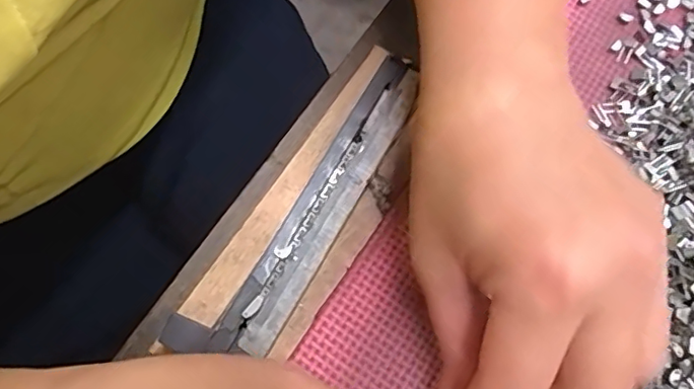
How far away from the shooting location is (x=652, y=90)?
268 millimetres

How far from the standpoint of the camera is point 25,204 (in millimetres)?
345

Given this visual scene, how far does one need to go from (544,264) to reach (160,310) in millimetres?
167

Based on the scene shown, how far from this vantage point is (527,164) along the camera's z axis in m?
0.163

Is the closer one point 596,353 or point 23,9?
point 596,353

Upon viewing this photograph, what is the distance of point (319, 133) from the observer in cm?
27.1

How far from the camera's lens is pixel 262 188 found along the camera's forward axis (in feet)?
0.874

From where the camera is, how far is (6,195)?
0.328 metres

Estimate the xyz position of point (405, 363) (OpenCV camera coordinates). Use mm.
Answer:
(24, 70, 235)

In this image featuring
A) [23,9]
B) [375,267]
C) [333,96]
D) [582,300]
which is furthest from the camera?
[333,96]

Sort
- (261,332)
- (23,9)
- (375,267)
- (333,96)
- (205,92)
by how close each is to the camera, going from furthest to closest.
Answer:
(205,92) > (333,96) > (375,267) > (261,332) > (23,9)

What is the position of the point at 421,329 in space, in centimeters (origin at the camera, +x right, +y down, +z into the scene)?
(3.1, 5.7, 23.9)

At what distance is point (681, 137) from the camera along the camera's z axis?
0.261m

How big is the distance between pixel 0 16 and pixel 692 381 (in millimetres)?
271

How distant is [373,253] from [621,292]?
0.113 metres

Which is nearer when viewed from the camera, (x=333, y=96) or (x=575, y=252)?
(x=575, y=252)

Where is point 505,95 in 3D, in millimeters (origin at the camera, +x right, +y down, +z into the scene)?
(48, -30, 173)

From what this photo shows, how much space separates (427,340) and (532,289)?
95 mm

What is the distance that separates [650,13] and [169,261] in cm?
35.4

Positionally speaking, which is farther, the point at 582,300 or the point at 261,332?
the point at 261,332

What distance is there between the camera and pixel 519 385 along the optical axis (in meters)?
0.163

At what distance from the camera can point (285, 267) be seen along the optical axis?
22.6 cm

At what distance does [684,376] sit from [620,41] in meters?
0.155
